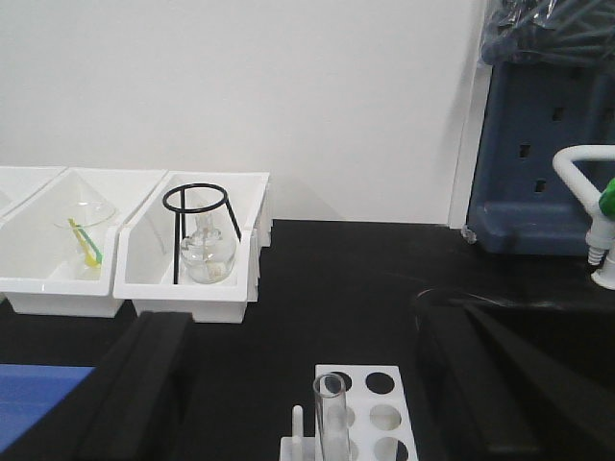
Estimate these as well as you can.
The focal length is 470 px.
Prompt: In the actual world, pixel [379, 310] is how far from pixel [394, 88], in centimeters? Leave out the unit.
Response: 32.7

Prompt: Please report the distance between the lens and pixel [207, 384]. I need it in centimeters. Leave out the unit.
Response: 50.2

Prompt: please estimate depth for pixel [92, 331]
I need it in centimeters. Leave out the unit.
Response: 57.1

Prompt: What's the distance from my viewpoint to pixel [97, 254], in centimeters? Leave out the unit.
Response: 65.0

